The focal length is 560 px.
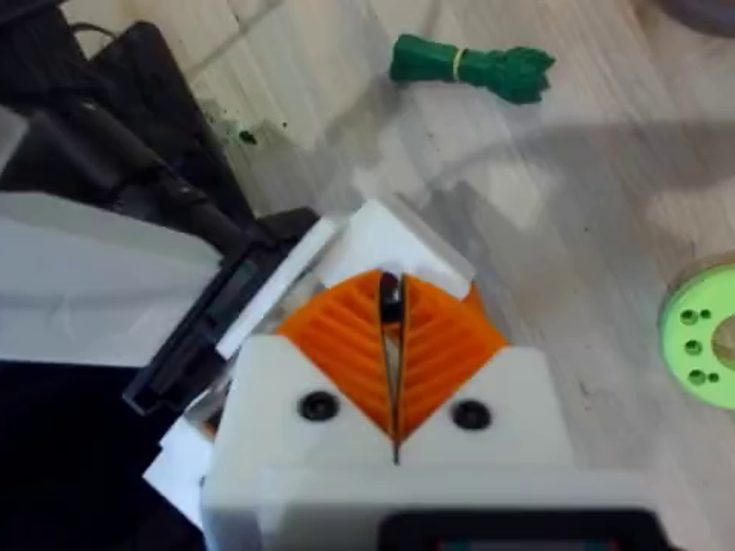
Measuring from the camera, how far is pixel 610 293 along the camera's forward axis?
0.36 meters

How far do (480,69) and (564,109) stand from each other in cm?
6.1

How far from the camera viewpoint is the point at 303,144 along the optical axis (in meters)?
0.40

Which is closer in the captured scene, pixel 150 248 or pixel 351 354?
pixel 351 354

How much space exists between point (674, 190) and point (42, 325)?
0.34 meters

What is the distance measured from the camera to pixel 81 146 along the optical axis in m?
0.23

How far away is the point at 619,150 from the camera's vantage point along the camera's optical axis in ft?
1.12

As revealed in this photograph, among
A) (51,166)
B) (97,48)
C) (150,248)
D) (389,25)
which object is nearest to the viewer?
(150,248)

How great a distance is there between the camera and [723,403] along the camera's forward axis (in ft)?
1.10

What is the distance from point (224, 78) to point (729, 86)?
330mm

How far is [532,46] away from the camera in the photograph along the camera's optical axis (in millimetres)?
344

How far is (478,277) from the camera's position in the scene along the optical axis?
1.263 feet

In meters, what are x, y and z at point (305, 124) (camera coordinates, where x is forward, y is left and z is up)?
(0.400, 0.044, 0.108)

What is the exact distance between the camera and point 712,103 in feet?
1.06

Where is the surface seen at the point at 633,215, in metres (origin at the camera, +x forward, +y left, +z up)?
(0.348, -0.167, 0.038)

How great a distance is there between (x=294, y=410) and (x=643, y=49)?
309 millimetres

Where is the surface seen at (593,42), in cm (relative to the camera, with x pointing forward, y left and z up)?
(33.4, -13.7, 14.2)

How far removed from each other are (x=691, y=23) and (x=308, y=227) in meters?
0.26

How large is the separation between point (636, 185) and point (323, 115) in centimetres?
21.2

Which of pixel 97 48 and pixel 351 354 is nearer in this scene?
pixel 351 354

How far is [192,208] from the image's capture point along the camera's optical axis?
23.5 centimetres

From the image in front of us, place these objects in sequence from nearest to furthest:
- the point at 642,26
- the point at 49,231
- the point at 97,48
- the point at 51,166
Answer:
the point at 49,231
the point at 51,166
the point at 642,26
the point at 97,48
